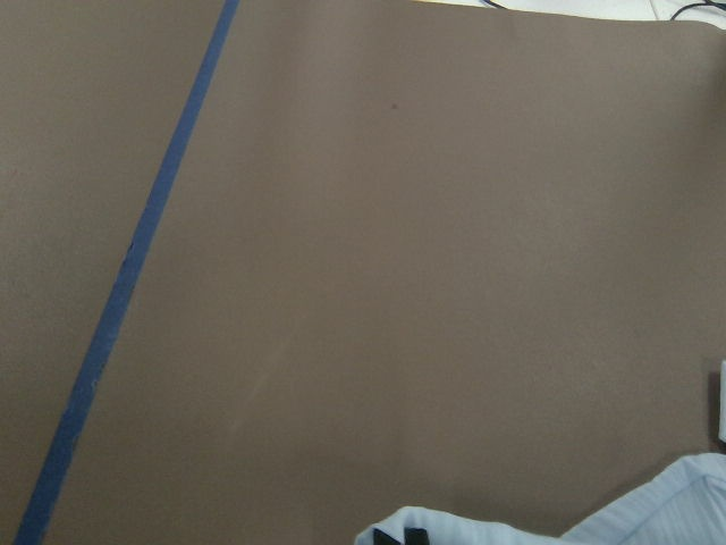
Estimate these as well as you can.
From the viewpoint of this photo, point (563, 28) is 0.379m away.
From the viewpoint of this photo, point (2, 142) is 0.296m away.
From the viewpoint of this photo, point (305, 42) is 0.355m away.
